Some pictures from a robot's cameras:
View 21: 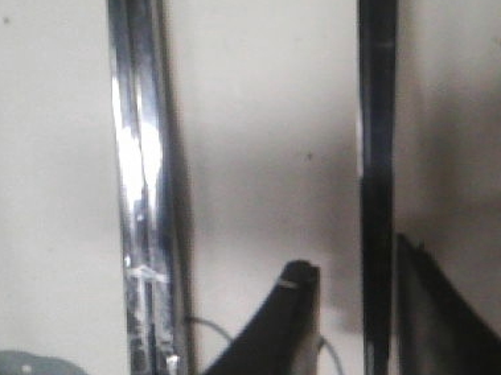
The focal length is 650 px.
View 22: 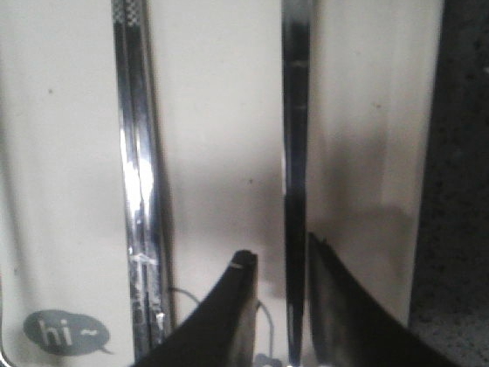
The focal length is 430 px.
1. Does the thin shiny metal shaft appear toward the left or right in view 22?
Left.
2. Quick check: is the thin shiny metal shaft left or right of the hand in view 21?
Left.
